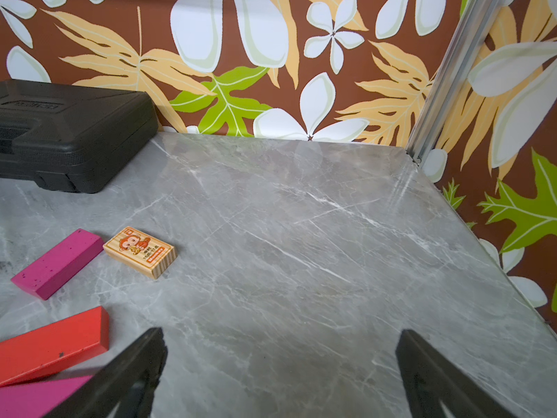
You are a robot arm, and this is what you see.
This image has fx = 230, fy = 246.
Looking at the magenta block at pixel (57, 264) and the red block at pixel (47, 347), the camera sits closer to the red block.
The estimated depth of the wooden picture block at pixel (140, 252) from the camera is 22.3 cm.
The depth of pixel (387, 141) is 49.6 cm.
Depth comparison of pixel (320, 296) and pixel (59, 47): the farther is pixel (59, 47).
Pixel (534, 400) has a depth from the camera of 17.1 cm.
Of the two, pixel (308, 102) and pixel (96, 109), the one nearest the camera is pixel (96, 109).
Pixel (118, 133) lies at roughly 32.0 cm from the camera.
